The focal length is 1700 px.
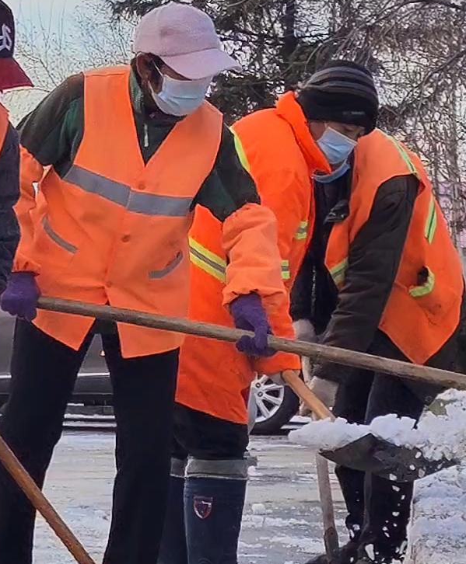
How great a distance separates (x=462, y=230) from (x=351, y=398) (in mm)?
23864

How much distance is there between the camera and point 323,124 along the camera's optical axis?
18.9 feet

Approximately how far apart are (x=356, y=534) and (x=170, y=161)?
2028 millimetres

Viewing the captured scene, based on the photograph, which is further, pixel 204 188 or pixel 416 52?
pixel 416 52

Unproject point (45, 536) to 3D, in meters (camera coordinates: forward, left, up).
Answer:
(7.03, 0.78, -1.06)

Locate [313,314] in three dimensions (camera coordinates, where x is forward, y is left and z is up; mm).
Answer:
(6451, -304, -122)

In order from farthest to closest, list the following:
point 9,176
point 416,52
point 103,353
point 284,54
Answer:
point 284,54
point 416,52
point 103,353
point 9,176

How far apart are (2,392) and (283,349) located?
25.7 feet

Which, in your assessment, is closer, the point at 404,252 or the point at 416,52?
the point at 404,252

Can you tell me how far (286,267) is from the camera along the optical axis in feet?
18.2

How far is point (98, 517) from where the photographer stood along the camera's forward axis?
7.56 meters

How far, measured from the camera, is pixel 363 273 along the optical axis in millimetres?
5952

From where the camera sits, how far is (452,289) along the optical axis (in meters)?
6.26

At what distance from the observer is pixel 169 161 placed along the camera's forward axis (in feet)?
16.2

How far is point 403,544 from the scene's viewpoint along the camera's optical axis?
6.11 meters

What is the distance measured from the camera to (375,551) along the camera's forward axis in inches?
243

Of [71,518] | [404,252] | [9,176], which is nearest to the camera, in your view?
[9,176]

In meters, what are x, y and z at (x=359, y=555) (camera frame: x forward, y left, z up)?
(6.19, -0.46, -1.00)

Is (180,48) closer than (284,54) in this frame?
Yes

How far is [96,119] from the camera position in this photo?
491cm

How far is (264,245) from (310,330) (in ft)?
4.80

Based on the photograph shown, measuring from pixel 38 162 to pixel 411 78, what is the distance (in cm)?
811

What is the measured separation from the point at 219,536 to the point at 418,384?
42.1 inches
